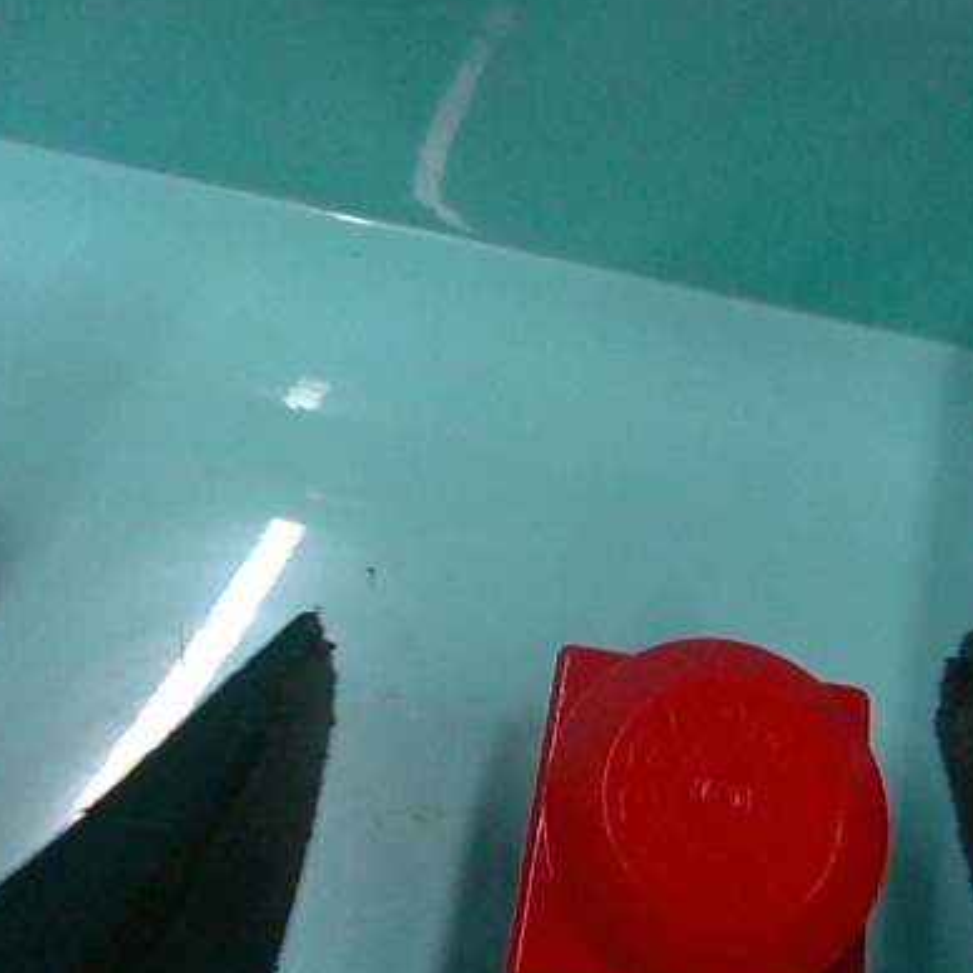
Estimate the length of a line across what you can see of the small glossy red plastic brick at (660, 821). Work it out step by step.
Actual size ≈ 2.9 cm
Endpoints: (535, 800), (886, 860)
Size in pixels = √((886 - 535)² + (860 - 800)²) = 356 px
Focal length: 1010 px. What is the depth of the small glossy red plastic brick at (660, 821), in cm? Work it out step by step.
Depth = focal length × actual size / size in pixels = 1010 × 2.9 / 356 = 8.2 cm
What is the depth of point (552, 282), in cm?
17.1
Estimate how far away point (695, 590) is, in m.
0.145
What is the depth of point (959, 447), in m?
0.153
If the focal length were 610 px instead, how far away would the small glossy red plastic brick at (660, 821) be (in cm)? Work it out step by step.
Depth = focal length × actual size / size in pixels = 610 × 2.9 / 356 = 5.0 cm
